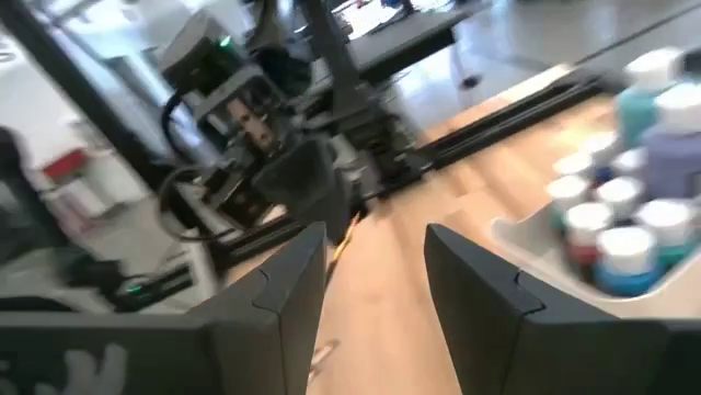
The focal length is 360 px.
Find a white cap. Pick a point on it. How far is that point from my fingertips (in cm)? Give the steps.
Where the fingertips would meet: at (382, 259), depth ≈ 10.9 cm
White cap: at (624, 243), depth ≈ 23.6 cm
Forward = object depth - fingertip depth = 23.6 - 10.9 = 12.7 cm
Right of the fingertips ≈ 17.6 cm
Down from the fingertips ≈ 1.1 cm
Distance = sqrt(forward^2 + right^2 + down^2) = sqrt(12.7^2 + 17.6^2 + 1.1^2) = 21.7 cm
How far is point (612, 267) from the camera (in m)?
0.243
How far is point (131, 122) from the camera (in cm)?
56.5
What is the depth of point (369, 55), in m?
0.997
